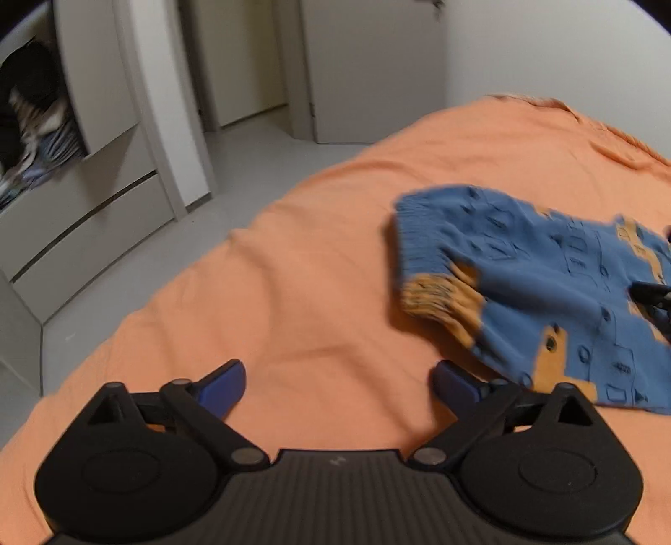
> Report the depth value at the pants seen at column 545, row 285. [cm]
It's 14.6 cm away.
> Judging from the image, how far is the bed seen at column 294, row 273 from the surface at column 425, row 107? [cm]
Best guess: 185.2 cm.
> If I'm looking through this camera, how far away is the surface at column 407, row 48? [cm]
The depth is 134.8 cm.
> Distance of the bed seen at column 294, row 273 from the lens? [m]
I'd say 0.193 m.
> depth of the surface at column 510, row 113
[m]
That's 0.460 m.
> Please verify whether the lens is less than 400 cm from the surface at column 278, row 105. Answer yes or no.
yes
